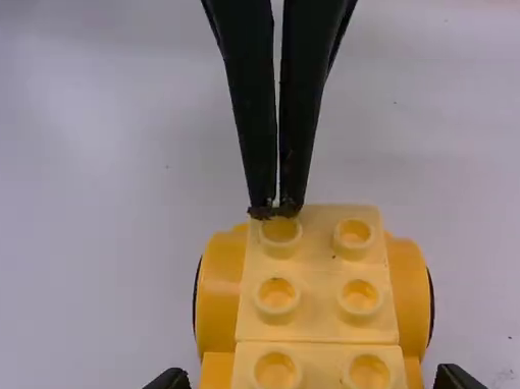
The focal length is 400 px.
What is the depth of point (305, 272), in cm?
8.3
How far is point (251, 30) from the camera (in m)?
0.065
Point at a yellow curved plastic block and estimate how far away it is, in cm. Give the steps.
Location: (316, 274)
Endpoints: (244, 272), (388, 275)
Size in pixels = sqrt((388 - 244)^2 + (275 - 272)^2) = 144 px
Actual size: about 3.0 cm
Depth = focal length * actual size / size in pixels = 400 * 3.0 / 144 = 8.3 cm
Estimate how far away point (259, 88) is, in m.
0.069
